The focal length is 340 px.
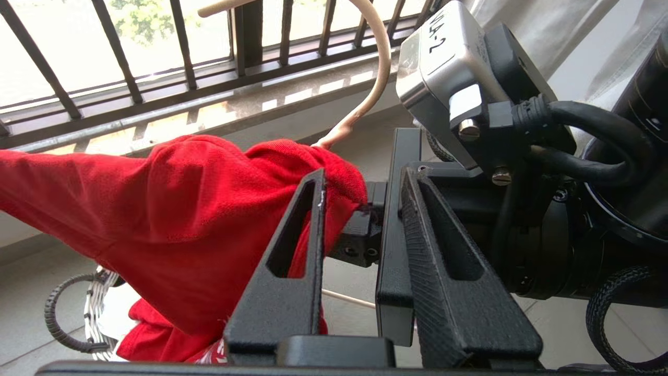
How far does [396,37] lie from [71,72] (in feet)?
3.019

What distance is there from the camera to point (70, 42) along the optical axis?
67.2 centimetres

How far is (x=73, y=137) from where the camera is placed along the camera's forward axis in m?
0.771

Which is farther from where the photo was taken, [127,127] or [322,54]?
[322,54]

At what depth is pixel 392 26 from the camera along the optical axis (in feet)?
3.614

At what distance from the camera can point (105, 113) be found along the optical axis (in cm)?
76.9

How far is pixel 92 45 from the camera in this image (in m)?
0.700

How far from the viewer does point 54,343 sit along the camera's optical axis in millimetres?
809

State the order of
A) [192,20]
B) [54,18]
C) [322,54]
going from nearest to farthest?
[54,18] → [192,20] → [322,54]

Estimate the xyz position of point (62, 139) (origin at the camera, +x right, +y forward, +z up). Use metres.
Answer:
(-0.617, 0.761, 0.122)

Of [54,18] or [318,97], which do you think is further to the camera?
[318,97]

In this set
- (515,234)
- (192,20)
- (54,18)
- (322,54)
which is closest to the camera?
(515,234)

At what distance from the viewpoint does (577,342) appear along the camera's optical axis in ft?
3.559

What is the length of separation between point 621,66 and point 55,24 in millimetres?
1018

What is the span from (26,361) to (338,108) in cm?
105.7

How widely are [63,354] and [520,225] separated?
1038 millimetres

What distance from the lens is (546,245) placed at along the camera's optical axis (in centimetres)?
17.1

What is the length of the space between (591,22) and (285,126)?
30.40 inches

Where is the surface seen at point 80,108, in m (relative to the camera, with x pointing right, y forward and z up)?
(-0.574, 0.757, 0.191)

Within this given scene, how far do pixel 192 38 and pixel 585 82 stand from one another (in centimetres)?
84.9

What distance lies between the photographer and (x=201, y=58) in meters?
0.888

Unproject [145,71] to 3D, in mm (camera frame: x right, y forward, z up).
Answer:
(-461, 821, 297)

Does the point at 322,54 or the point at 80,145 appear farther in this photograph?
the point at 322,54
